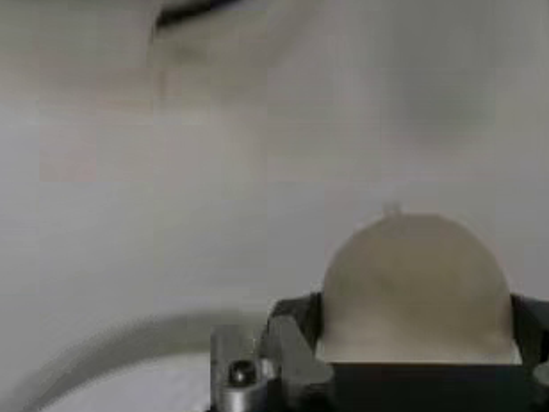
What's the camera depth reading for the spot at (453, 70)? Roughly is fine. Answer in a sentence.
Along the camera's viewing axis, the spot at (453, 70) is 18 inches out.

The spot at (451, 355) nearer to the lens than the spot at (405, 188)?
Yes

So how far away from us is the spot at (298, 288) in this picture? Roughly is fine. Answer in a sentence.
The estimated depth of the spot at (298, 288) from the camera is 17 inches.

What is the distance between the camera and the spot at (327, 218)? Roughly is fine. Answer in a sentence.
Along the camera's viewing axis, the spot at (327, 218) is 17 inches out.

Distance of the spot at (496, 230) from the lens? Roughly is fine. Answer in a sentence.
The spot at (496, 230) is at a depth of 17 inches.

